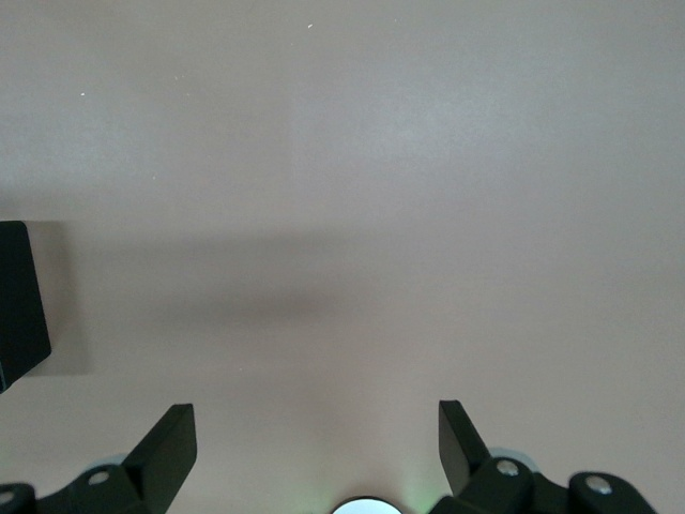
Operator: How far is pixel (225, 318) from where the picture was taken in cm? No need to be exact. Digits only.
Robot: 65
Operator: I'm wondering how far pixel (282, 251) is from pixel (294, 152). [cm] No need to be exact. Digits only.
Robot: 15
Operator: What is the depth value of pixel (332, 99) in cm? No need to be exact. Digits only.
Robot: 57
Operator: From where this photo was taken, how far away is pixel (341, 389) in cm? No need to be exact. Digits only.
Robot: 67
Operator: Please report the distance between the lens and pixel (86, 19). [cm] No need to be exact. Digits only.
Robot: 57
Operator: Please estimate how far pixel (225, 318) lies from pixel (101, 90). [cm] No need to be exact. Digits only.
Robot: 38
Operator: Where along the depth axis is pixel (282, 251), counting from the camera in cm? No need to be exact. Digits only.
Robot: 62
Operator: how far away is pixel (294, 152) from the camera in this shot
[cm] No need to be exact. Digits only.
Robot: 59
